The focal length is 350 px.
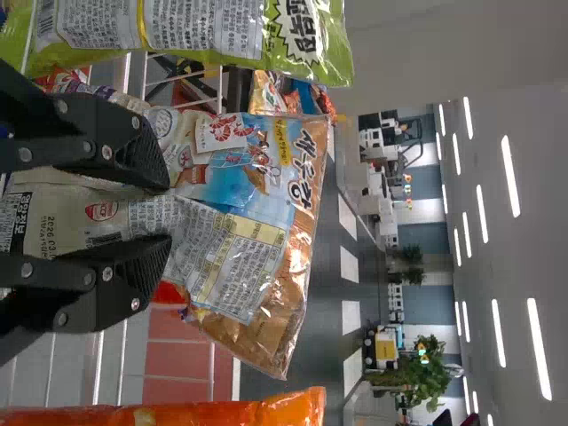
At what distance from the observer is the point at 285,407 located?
0.210 meters

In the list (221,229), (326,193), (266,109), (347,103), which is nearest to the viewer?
(221,229)

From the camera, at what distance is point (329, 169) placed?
536.1 cm

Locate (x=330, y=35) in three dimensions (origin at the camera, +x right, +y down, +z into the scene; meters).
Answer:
(0.029, -0.121, 0.239)

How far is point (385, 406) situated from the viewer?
6158 mm

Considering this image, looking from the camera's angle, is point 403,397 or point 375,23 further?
point 403,397

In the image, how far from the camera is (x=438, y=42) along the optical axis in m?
1.678

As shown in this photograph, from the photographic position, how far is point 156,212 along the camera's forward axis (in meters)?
0.161

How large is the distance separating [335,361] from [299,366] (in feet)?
4.573

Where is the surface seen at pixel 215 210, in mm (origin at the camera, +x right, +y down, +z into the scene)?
(-33, 0, 159)

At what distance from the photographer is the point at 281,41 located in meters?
0.224

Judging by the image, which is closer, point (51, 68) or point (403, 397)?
point (51, 68)

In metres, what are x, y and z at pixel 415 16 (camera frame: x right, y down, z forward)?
(0.578, -0.882, 1.567)

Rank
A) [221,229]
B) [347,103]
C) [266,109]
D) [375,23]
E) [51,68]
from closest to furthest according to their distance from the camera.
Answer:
[221,229] < [51,68] < [266,109] < [375,23] < [347,103]

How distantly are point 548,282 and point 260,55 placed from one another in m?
4.600

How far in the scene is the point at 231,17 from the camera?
21.6 centimetres

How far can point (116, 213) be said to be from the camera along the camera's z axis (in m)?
0.156

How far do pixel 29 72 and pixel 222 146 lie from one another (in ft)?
0.532

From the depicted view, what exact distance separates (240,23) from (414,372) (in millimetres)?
7075

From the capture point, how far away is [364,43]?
5.602ft

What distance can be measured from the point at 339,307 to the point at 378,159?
3.476m

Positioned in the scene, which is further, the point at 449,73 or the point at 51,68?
the point at 449,73

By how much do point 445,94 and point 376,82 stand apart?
414mm
